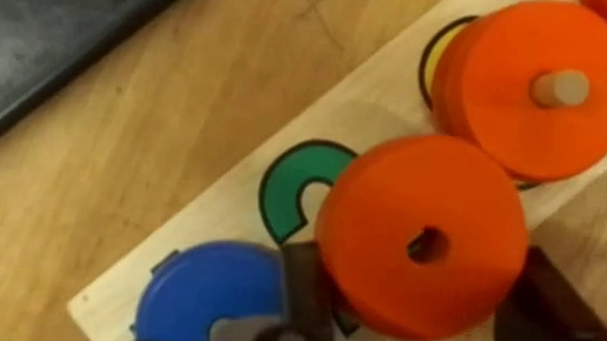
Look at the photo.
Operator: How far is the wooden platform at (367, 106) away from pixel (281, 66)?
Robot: Straight line: 23 mm.
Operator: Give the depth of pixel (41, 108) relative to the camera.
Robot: About 193 mm from the camera.
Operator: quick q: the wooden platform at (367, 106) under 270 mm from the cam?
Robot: Yes.
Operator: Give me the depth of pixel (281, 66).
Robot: Roughly 199 mm.
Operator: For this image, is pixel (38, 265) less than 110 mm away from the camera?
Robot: No.
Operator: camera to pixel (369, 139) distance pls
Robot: That's 191 mm.
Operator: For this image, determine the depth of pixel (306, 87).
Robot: That's 200 mm.
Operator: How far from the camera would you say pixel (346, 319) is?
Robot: I'd estimate 188 mm.
